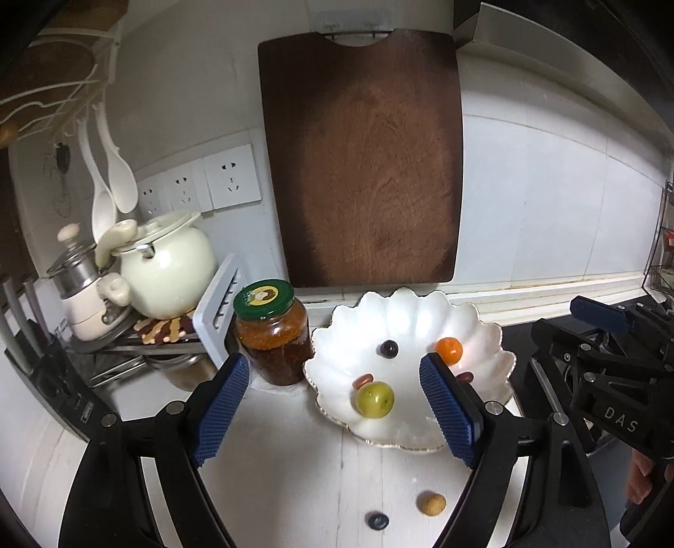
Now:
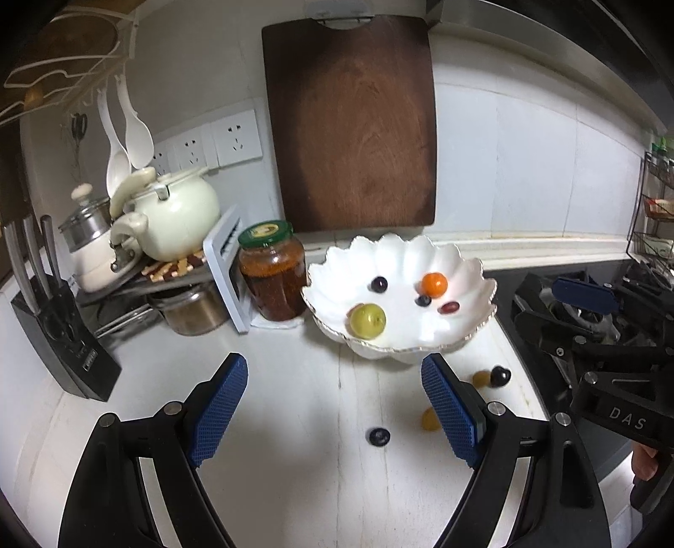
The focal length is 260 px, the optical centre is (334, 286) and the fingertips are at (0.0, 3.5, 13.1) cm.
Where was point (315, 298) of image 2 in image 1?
[318, 371]
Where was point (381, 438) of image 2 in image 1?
[380, 523]
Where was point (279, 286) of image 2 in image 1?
[280, 355]
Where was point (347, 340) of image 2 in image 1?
[351, 425]
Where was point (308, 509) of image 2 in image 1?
out of view
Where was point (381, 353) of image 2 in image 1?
[386, 447]
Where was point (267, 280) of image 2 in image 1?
[266, 352]
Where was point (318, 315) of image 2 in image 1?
[320, 394]
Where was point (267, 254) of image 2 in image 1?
[266, 326]
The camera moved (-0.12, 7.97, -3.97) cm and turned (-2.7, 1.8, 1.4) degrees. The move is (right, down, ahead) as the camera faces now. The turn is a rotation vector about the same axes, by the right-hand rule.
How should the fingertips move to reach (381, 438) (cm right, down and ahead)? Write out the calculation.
Match in image 1: (380, 523)
Lens distortion: too large to triangulate
Depth by eye ~ 23.3 cm
Right of the camera ~ 4.9 cm
Down from the camera ~ 15.7 cm
From the fingertips = (right, down, depth) - fingertips = (4.9, 15.7, 23.3) - (0.0, 3.5, 13.1) = (4.9, 12.2, 10.2) cm
Is that point where the fingertips would close? no
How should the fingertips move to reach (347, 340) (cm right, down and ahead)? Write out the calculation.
Match in image 1: (351, 425)
Lens distortion: too large to triangulate
Depth by eye ~ 28.3 cm
Right of the camera = (x - centre x) * depth / focal length = (347 - 334) * 28.3 / 260 = 1.4 cm
Down from the camera = (y - centre y) * depth / focal length = (340 - 286) * 28.3 / 260 = 5.9 cm
From the fingertips = (right, down, depth) - fingertips = (1.4, 5.9, 28.3) - (0.0, 3.5, 13.1) = (1.4, 2.4, 15.2) cm
Is that point where the fingertips would close? no
